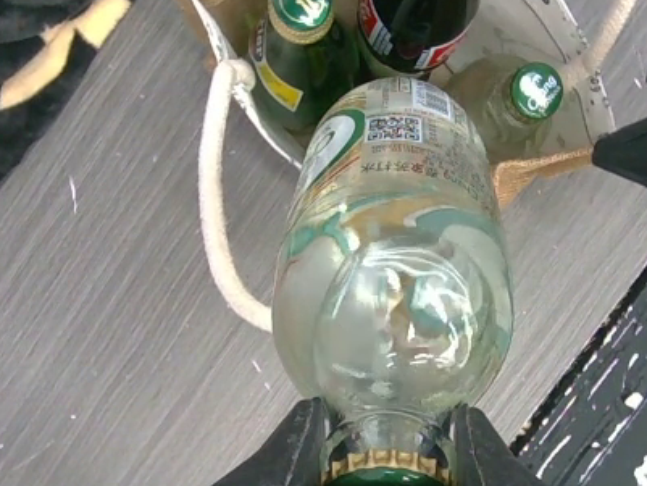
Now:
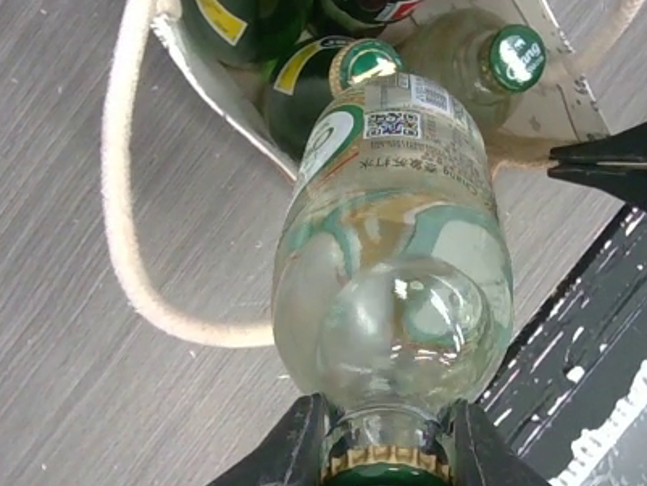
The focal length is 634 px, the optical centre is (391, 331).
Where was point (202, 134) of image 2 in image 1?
[273, 189]
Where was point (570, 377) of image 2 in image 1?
[628, 403]
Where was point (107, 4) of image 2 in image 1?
[193, 85]
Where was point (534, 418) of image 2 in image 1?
[595, 445]
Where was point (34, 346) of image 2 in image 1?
[131, 381]
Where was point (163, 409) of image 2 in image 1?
[242, 437]
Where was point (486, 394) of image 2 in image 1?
[544, 421]
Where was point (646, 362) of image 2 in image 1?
out of view
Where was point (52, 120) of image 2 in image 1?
[148, 184]
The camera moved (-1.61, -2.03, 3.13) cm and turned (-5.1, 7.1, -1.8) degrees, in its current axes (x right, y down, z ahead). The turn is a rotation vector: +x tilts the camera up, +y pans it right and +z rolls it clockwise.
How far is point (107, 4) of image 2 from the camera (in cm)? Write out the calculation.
In image 1: (193, 85)
Lens distortion: small
With the camera's turn undone = (193, 85) rotated by (5.1, -7.1, 1.8) degrees = (102, -5)
Shift in y = -5 - 4 = -9 px, too small to triangulate
Depth by eye: about 36.9 cm
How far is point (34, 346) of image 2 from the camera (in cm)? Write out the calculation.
In image 1: (131, 381)
Lens distortion: small
With the camera's turn undone = (131, 381) rotated by (5.1, -7.1, 1.8) degrees = (34, 316)
Shift in y = 316 - 346 = -30 px
Pixels from centre = 316 - 331 = -15 px
Depth = (focal length * move down - pixels from centre * move ahead) / shift = (634 * (-2.03) - (-15) * 3.13) / (-30) = (-1287.02 - (-46.95)) / (-30) = -1240.07 / (-30) = 41.3 cm
